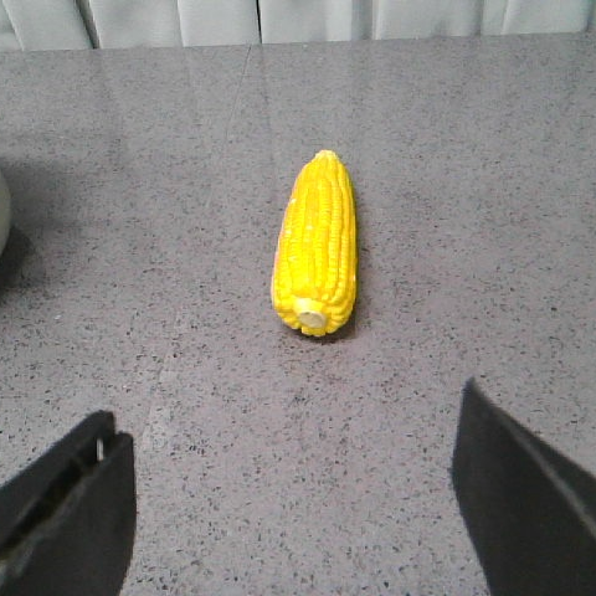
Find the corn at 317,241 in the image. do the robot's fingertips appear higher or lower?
In the image, the robot's fingertips appear lower than the corn at 317,241.
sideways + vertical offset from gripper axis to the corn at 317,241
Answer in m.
You'd move 0.019m to the right and 0.036m down.
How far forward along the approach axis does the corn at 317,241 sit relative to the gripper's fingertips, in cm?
Still 26.1cm.
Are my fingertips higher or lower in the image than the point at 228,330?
In the image, the fingertips appear lower than the point at 228,330.
